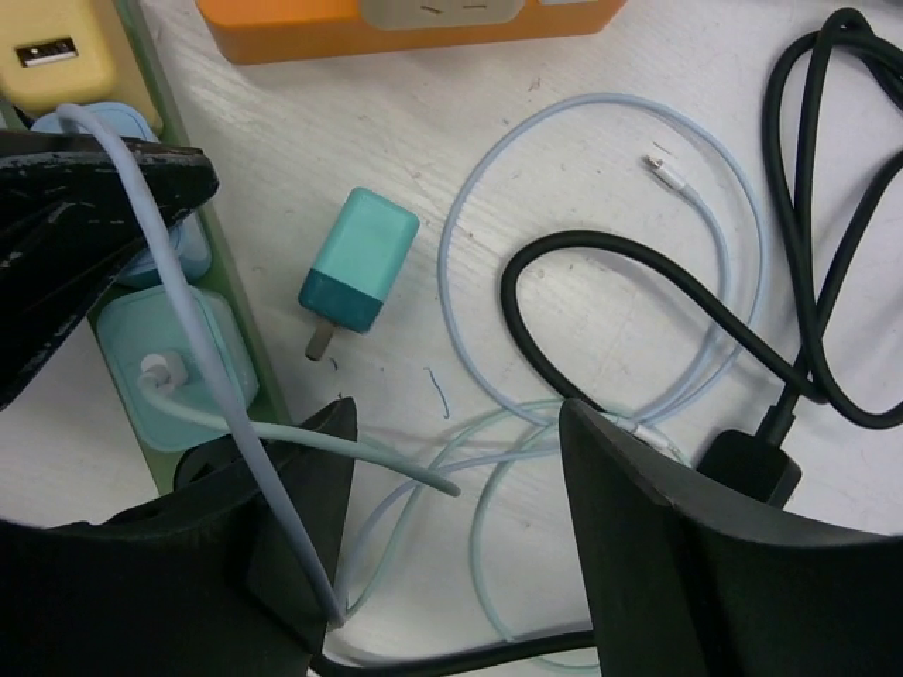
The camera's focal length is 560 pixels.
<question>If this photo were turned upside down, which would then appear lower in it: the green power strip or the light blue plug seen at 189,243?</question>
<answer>the light blue plug</answer>
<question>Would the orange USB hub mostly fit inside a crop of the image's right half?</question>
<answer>no</answer>
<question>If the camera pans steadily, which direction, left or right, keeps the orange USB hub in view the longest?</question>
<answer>left</answer>
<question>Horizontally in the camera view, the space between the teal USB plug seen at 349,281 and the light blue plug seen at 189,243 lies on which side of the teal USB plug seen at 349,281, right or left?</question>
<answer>left</answer>
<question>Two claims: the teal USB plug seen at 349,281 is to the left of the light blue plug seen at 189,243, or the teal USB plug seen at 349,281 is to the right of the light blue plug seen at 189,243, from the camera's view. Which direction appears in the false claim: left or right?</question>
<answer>left</answer>
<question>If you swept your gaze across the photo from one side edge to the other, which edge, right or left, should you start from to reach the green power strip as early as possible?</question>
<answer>left</answer>
